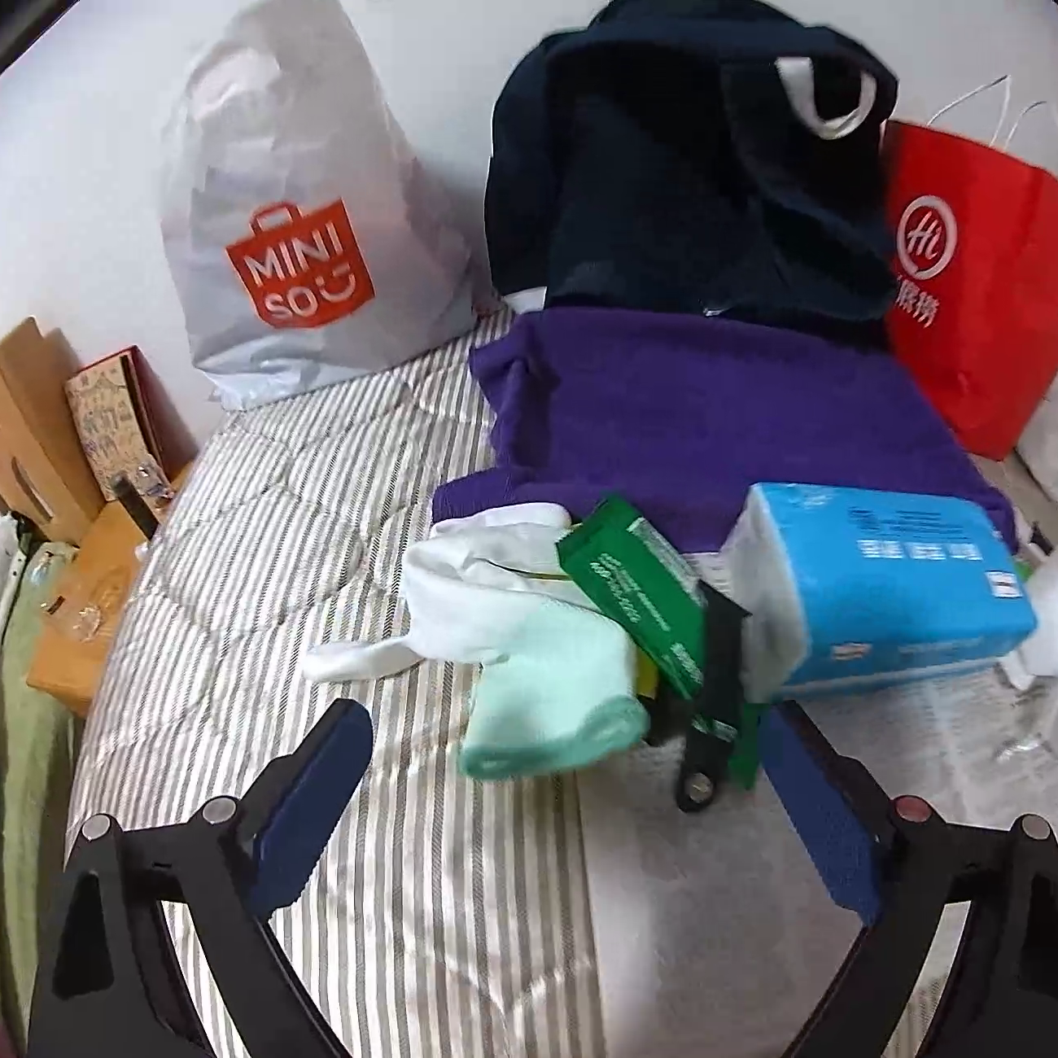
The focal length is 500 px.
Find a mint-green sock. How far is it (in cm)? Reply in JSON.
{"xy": [551, 709], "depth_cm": 15.0}
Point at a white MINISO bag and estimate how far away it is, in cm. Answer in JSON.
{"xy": [299, 229], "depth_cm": 22.1}
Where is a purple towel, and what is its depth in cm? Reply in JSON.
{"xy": [697, 408], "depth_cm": 32.7}
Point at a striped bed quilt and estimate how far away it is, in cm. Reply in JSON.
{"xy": [429, 855], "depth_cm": 16.2}
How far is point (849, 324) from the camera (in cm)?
32.7
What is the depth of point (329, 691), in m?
0.204
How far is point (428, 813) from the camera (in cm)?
17.3
